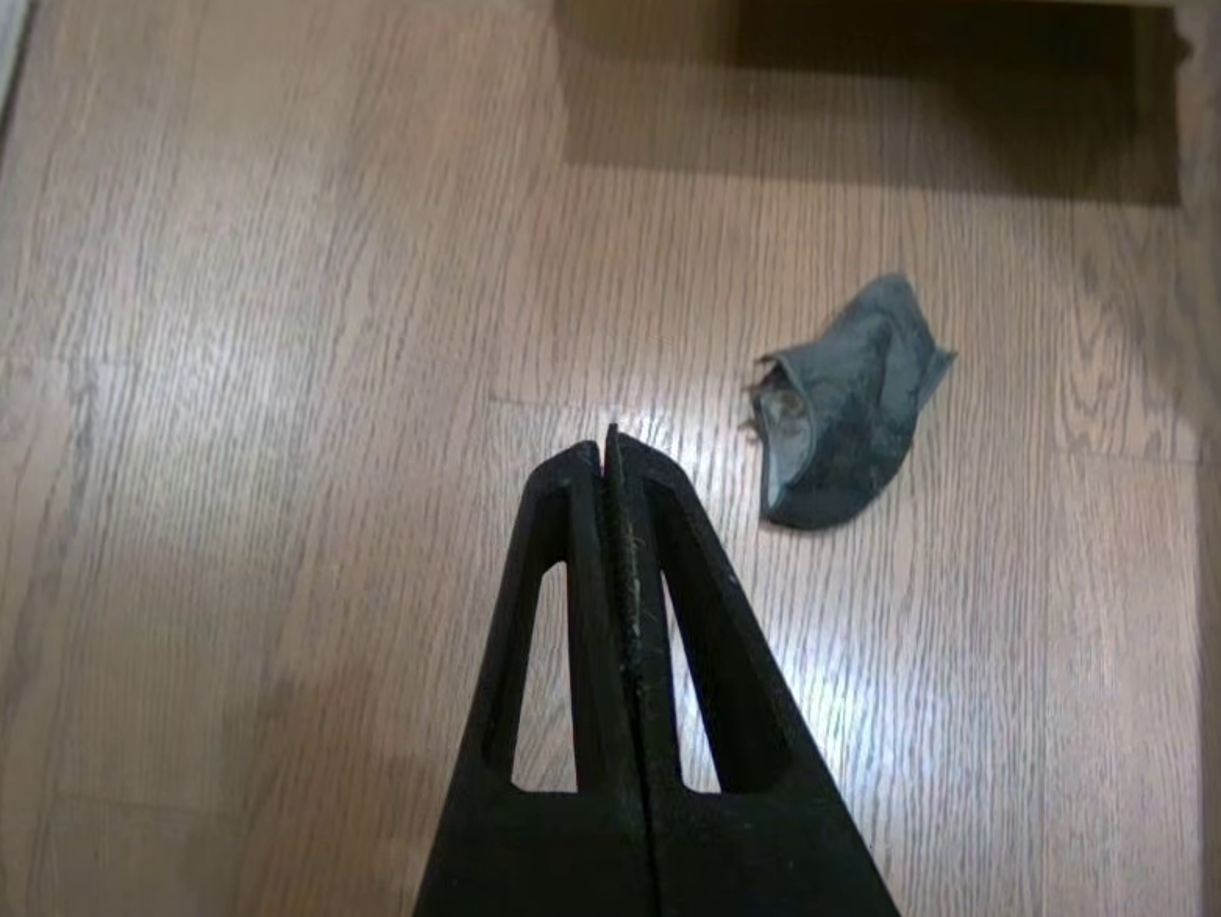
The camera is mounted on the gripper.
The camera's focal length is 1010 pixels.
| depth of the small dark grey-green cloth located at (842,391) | 621 millimetres |
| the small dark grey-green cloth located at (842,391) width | 141 millimetres |
